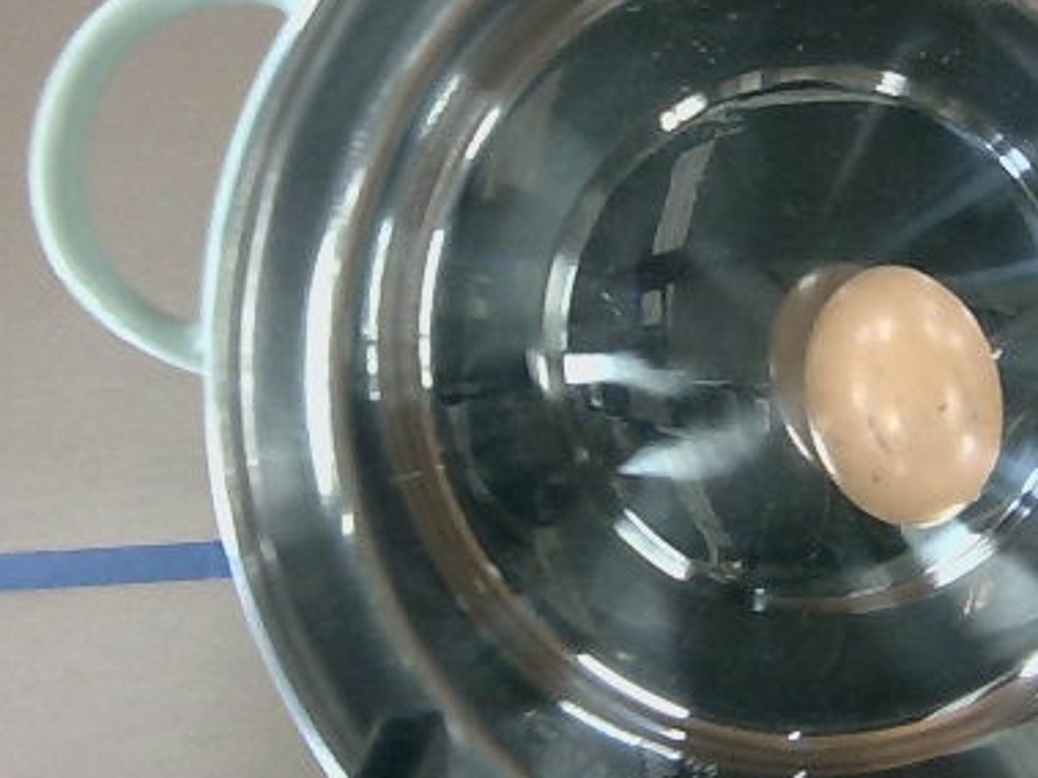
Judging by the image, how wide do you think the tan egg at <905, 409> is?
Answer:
41 mm.
